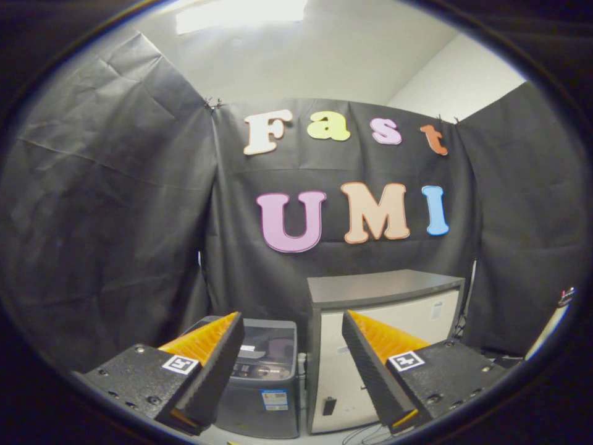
Question: Estimate the camera's range to the small grey top-loading washing machine at pixel [264, 377]. (in m) Leave out the unit.
Answer: 0.335

Question: How far from the camera would you say the surface at [271, 363] is? (in m) Leave out the unit.
Answer: 0.392

Question: Of the surface at [285, 158] and the surface at [197, 348], which sits deeper in the scene?
Answer: surface at [285, 158]

Question: If you measured from the camera, how much farther would the surface at [391, 185] be than the surface at [178, 131]? (in m) Leave out the unit.
Answer: 0.181

Question: How far back from the lens is the surface at [353, 230]? (in m) Leave out the unit.
Answer: 0.749

Question: Give me the depth of the surface at [294, 102]. (in m) Leave out the unit.
Answer: 0.897

Question: distance from the small grey top-loading washing machine at pixel [264, 377] to the surface at [294, 102]? (in m) Leave out the unit.
Answer: 1.281

